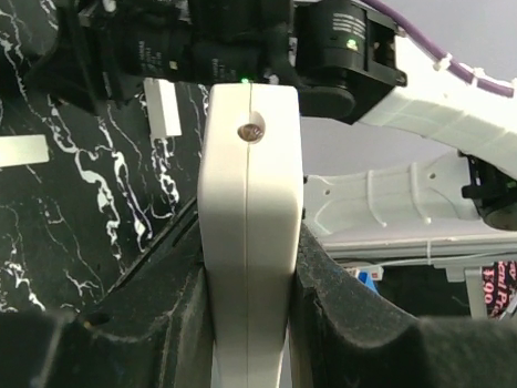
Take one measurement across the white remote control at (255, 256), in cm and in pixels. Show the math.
True span ≈ 1.9 cm
Edges: (204, 256), (296, 256)
Apparent span = 296 - 204 = 92 px
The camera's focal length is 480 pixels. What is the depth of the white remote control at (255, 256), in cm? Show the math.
Distance = focal length · true span / apparent span = 480 · 1.9 / 92 = 9.9 cm
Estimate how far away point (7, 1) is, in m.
0.403
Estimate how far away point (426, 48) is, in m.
0.371
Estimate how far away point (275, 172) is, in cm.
9.0
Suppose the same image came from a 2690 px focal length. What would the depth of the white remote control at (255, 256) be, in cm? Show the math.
Distance = focal length · true span / apparent span = 2690 · 1.9 / 92 = 55.6 cm
